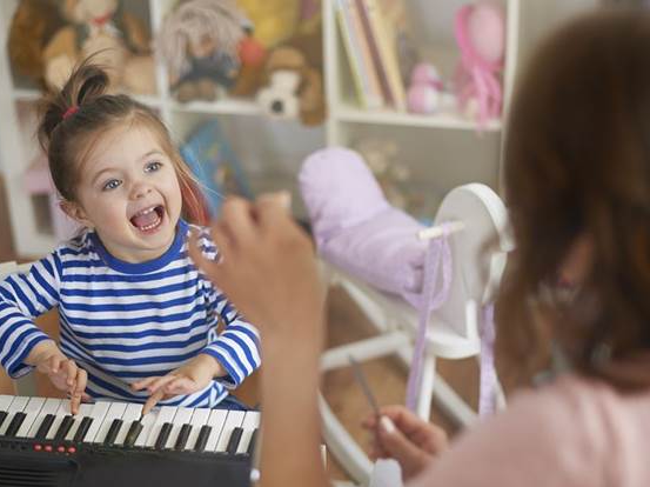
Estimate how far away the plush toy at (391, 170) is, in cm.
282.2
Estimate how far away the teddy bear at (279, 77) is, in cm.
268.9
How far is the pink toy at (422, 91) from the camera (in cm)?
260.2
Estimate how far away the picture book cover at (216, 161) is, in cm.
292.8
